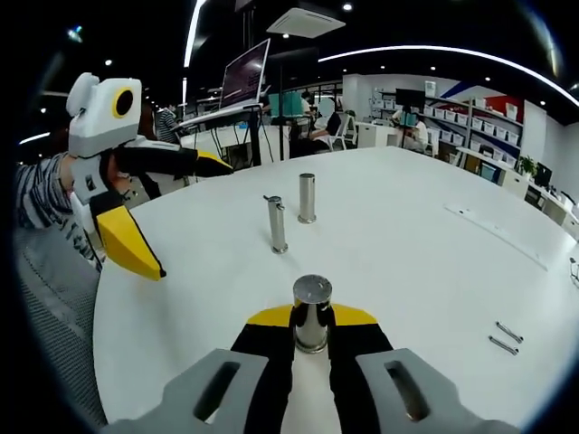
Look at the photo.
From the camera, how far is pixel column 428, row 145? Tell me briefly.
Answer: Approximately 321.3 centimetres.
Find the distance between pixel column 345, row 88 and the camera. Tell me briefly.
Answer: About 483.7 centimetres.
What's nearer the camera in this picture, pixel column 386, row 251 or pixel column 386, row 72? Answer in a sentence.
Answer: Pixel column 386, row 251 is closer.
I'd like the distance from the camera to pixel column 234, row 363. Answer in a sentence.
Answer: I'd say 4.9 centimetres.
